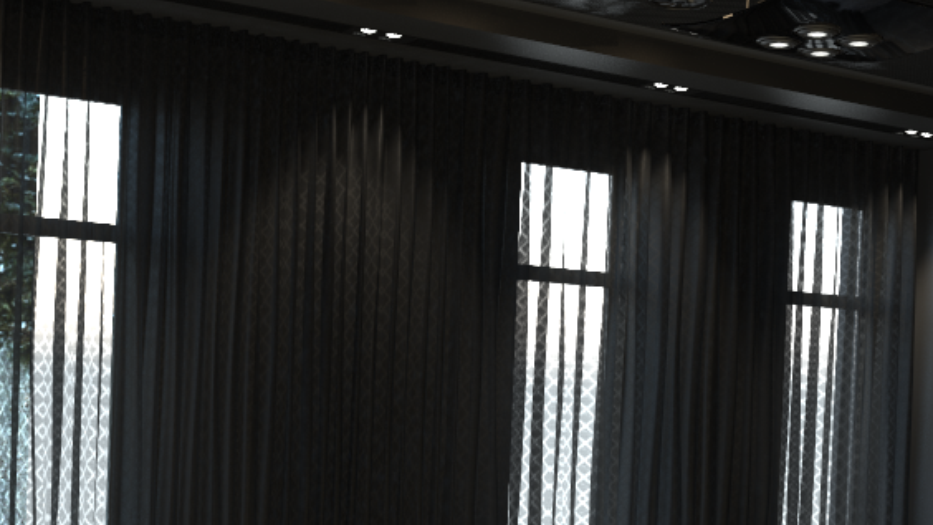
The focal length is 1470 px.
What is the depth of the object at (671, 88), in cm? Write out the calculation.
Opposite edges: (646, 83), (689, 91)
Real span ≈ 27.4 cm
Span in pixels = √((689 - 646)² + (91 - 83)²) = 44 px
Depth = focal length × real span / span in pixels = 1470 × 27.4 / 44 = 915.4 cm
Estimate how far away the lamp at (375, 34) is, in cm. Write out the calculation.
Opposite edges: (354, 30), (403, 38)
Real span ≈ 27.3 cm
Span in pixels = √((403 - 354)² + (38 - 30)²) = 50 px
Depth = focal length × real span / span in pixels = 1470 × 27.3 / 50 = 802.6 cm
